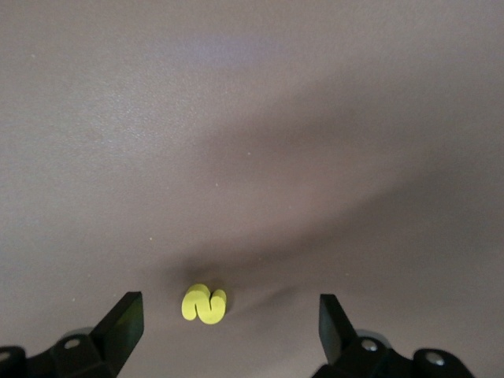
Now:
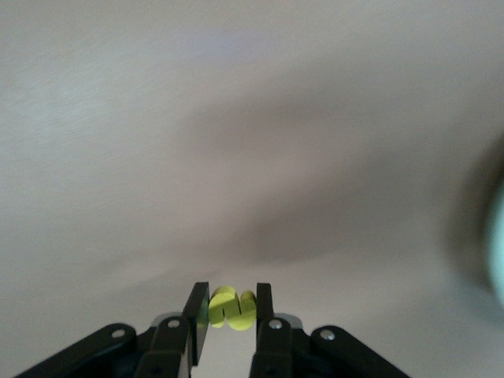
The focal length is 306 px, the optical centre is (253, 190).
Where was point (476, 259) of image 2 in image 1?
out of view
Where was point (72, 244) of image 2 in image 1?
[127, 232]
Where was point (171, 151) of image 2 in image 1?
[242, 121]
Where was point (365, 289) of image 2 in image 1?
[476, 299]
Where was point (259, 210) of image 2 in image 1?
[345, 194]
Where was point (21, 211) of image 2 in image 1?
[74, 193]
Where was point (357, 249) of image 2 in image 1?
[468, 246]
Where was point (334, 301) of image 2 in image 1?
[435, 312]
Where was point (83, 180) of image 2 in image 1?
[142, 157]
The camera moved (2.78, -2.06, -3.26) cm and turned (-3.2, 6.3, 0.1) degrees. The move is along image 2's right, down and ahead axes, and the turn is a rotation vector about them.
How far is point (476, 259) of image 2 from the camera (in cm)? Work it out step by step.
In image 1: out of view, so can't triangulate
Estimated depth ~ 22.7 cm
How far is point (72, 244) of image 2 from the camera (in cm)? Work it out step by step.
In image 1: (127, 232)
Lens distortion: small
Corrected for the turn = (127, 232) rotated by (3.2, -6.3, -0.1) degrees = (87, 217)
Disparity in y = 217 - 244 = -27 px
Pixels from centre = 217 - 190 = 27 px
Depth = (focal length * move down - pixels from centre * move ahead) / disparity = (306 * (-2.06) - 27 * (-3.26)) / (-27) = (-630.36 - (-88.02)) / (-27) = -542.34 / (-27) = 20.1 cm
